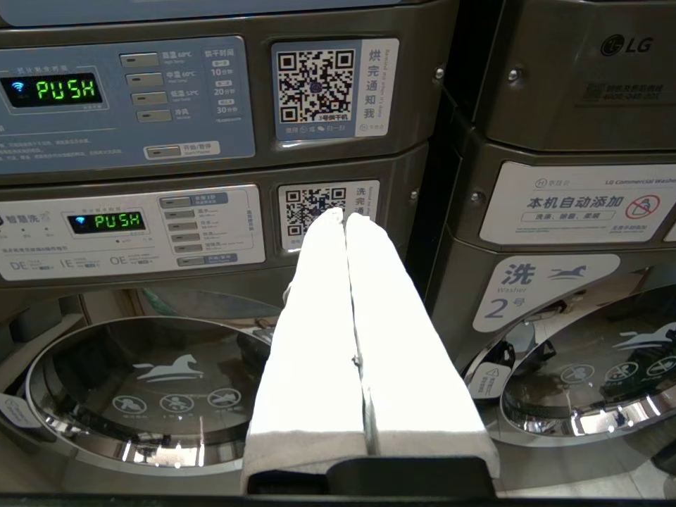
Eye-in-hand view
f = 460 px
How far apart, point to point, are the surface at (173,102) and the surface at (220,458)?
28 inches
How far apart, point to point, are the surface at (92,299) and the surface at (422,100)?
17 inches
How far apart, point to point, are the surface at (67,130) and the surface at (571,434)?
40 inches
Camera distance of the surface at (422,100)?
17 inches
which one is more distant the surface at (92,299) or the surface at (67,130)
the surface at (92,299)
